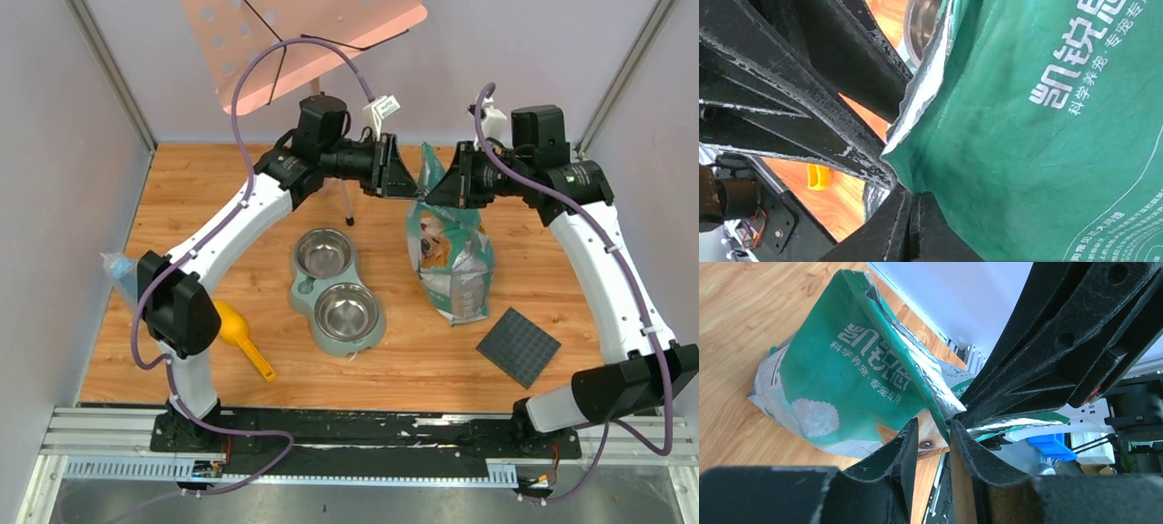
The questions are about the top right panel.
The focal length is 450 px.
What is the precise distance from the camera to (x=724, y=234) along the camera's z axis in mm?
724

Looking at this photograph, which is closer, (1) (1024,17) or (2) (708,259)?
(1) (1024,17)

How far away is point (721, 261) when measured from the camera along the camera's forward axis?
723mm

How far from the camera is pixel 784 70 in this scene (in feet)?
0.403

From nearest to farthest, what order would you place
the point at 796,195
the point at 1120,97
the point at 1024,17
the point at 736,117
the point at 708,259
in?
1. the point at 1024,17
2. the point at 1120,97
3. the point at 736,117
4. the point at 796,195
5. the point at 708,259

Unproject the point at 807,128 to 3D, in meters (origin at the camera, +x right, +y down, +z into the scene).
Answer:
(-0.040, -0.001, 0.146)

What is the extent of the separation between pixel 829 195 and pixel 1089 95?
1.690 ft

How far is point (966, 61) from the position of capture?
122mm

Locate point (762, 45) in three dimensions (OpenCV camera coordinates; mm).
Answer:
(-45, -23, 120)

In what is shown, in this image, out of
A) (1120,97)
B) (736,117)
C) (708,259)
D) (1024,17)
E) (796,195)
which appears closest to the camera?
(1024,17)

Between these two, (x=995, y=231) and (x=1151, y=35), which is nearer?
(x=1151, y=35)

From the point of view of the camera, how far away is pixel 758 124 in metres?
0.156

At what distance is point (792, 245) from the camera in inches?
24.96

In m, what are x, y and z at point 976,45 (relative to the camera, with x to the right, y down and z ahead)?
(0.012, -0.023, 0.120)

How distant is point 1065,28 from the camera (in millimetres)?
119

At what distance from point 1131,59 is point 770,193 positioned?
24.28 inches

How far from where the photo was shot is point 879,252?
0.301ft

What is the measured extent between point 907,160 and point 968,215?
0.033 metres

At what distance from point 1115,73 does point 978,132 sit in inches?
1.73

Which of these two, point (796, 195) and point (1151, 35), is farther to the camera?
point (796, 195)

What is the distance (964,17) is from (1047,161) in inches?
2.23

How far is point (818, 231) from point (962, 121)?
1.713 feet

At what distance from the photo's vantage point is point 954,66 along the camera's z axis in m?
0.123
